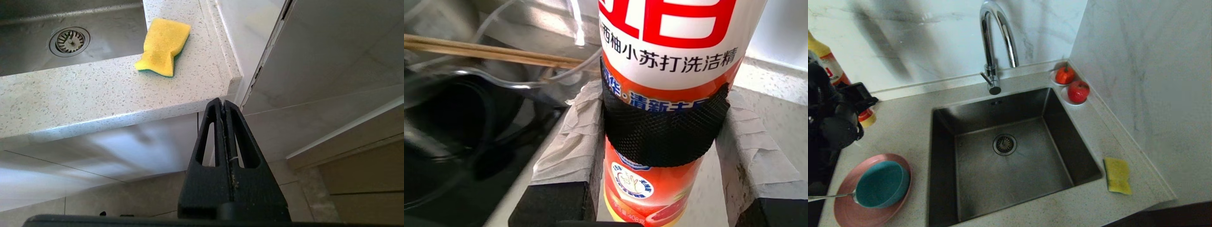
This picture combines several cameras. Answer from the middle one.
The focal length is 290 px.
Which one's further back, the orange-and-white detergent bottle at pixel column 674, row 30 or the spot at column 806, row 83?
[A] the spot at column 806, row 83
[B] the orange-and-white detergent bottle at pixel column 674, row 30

[A]

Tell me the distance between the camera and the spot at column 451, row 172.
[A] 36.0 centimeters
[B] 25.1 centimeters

[A]

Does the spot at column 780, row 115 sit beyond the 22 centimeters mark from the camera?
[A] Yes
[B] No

[A]

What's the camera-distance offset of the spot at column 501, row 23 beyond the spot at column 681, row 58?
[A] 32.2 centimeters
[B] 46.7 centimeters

[A]

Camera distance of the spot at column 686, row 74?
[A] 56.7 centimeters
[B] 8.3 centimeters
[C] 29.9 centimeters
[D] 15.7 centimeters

[B]

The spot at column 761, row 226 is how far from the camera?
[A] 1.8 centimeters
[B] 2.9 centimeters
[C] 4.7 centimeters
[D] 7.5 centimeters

[D]

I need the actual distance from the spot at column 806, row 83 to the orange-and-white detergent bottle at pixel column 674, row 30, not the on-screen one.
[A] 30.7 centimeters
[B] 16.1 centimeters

[A]

